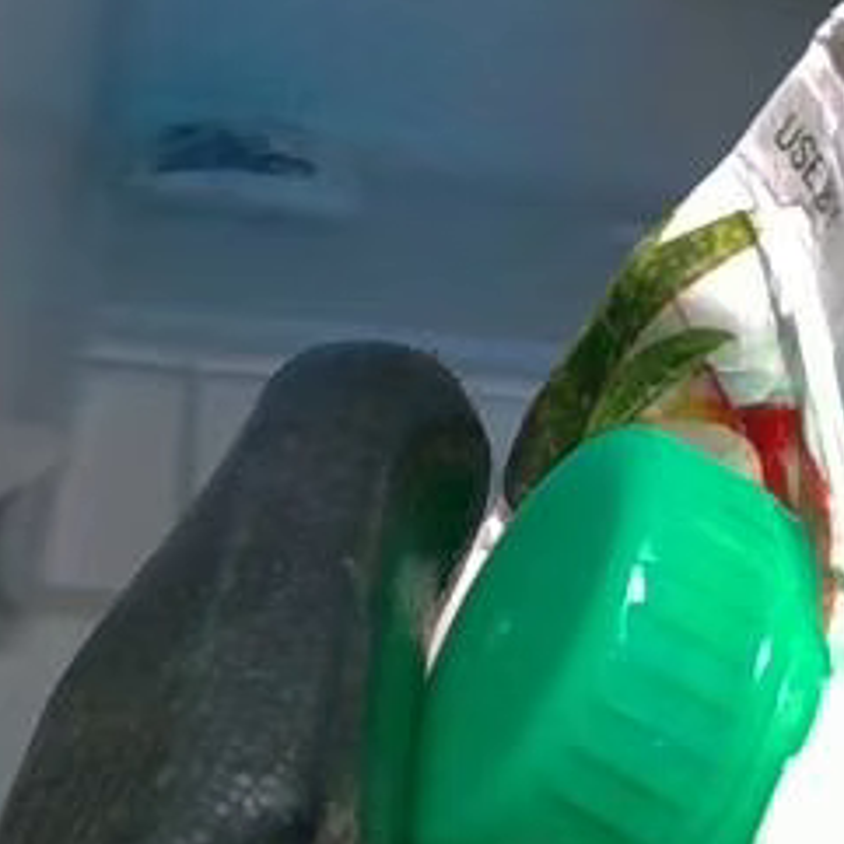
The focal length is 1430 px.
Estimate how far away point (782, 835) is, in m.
0.072
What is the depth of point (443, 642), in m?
0.083
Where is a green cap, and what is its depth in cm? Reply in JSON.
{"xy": [628, 670], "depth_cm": 6.9}
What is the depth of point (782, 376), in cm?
8.7
